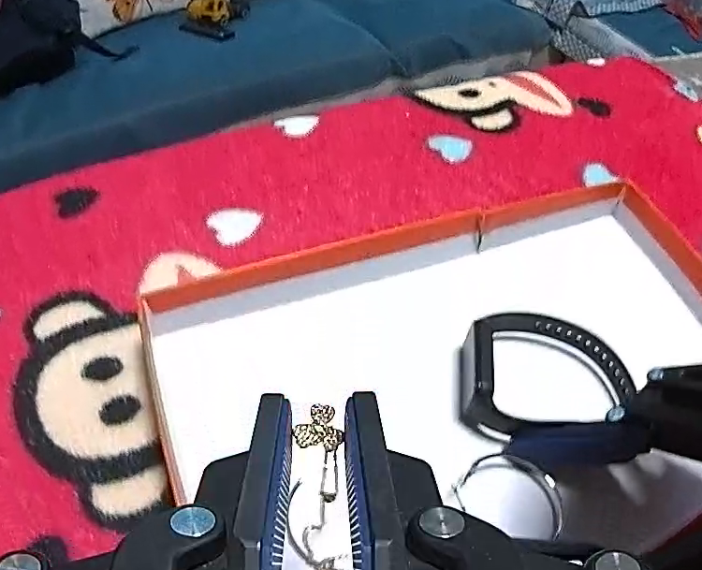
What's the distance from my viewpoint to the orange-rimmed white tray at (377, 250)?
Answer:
The distance between the lens and the orange-rimmed white tray at (377, 250) is 29.2 cm.
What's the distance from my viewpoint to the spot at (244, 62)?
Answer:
The distance between the lens and the spot at (244, 62) is 115.6 cm.
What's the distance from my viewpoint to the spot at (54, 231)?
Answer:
The distance between the lens and the spot at (54, 231) is 32.4 cm.
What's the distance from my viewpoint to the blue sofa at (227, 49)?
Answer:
The distance between the lens and the blue sofa at (227, 49) is 119.3 cm.
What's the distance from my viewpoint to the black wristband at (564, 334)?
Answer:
The distance between the lens and the black wristband at (564, 334) is 27.5 cm.
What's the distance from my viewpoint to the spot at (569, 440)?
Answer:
The distance between the lens and the spot at (569, 440) is 22.5 cm.
